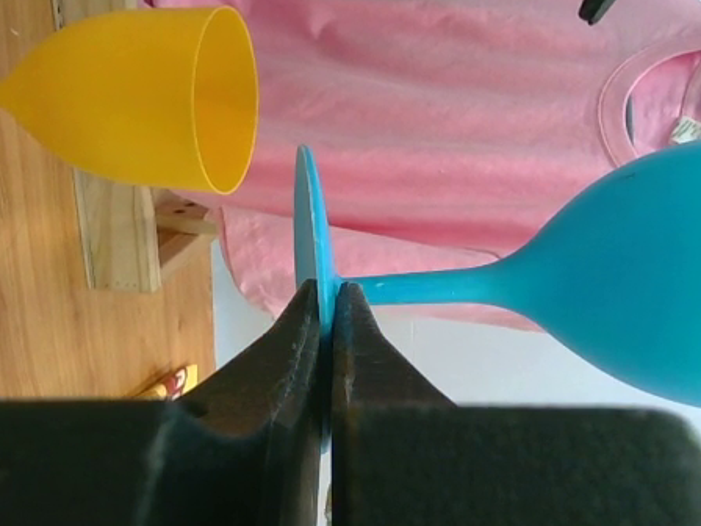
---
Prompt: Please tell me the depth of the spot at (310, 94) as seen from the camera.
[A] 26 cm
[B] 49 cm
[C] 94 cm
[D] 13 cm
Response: [B]

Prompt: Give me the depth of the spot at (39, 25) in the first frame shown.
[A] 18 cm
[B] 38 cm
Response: [B]

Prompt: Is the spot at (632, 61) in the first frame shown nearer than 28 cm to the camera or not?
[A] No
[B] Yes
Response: [A]

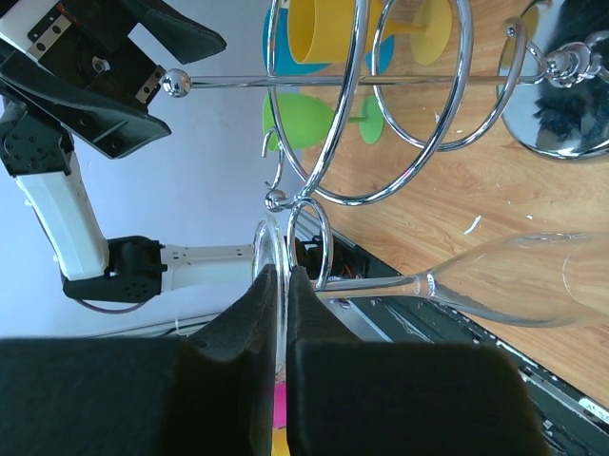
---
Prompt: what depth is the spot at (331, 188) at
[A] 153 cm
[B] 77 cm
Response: [B]

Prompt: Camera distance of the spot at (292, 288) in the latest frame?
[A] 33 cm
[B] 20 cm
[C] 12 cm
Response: [C]

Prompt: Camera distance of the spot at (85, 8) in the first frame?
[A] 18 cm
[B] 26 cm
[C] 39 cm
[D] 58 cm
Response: [C]

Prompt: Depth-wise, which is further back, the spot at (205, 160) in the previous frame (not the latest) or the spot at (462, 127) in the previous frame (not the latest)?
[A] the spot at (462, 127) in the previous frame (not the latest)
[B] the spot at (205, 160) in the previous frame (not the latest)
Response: [A]

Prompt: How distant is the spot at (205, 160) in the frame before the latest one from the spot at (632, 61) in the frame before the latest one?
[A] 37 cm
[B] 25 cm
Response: [A]

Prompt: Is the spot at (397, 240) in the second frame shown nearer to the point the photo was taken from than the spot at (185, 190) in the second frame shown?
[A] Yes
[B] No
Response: [A]

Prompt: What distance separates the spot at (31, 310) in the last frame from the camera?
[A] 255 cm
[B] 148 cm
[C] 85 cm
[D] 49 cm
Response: [C]

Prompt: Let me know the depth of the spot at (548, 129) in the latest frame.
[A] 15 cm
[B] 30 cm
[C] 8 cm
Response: [B]

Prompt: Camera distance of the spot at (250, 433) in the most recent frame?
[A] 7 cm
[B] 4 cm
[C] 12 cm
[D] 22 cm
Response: [A]

